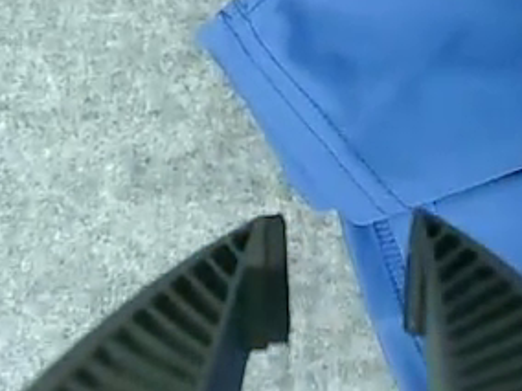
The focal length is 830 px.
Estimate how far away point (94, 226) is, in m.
0.27
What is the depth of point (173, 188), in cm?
26.4
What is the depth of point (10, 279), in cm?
26.8
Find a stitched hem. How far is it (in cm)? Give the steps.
Position in the image: (302, 123)
Opposite edges: (208, 20), (368, 221)
Span in the image = √((368 − 208)² + (221 − 20)²) = 257 px
True span ≈ 8.1 cm
Distance = focal length × true span ÷ span in the image = 830 × 8.1 ÷ 257 = 26.2 cm
